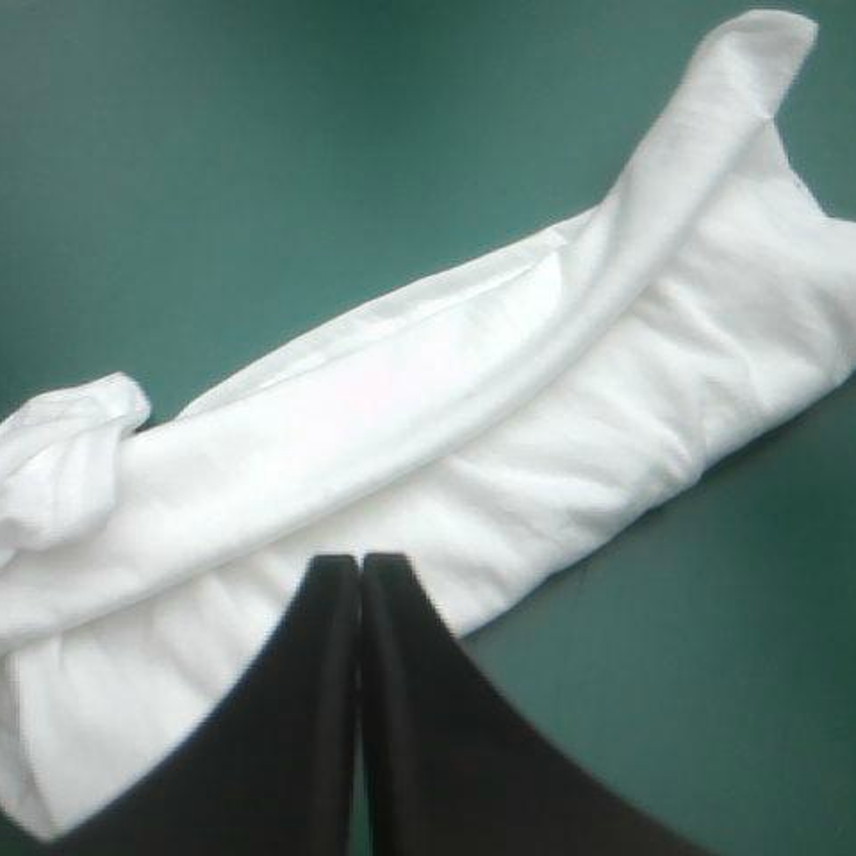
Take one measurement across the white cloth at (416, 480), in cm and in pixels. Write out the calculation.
Physical span: about 13.8 cm
Endpoints: (330, 321), (491, 617)
Span in pixels = sqrt((491 - 330)^2 + (617 - 321)^2) = 337 px
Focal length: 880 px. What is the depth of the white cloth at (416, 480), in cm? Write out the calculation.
Depth = focal length * physical span / span in pixels = 880 * 13.8 / 337 = 36.0 cm
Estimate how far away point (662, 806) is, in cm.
29.9
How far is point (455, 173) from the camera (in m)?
0.415
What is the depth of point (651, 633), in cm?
32.2
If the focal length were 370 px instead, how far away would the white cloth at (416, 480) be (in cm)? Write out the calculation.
Depth = focal length * physical span / span in pixels = 370 * 13.8 / 337 = 15.2 cm
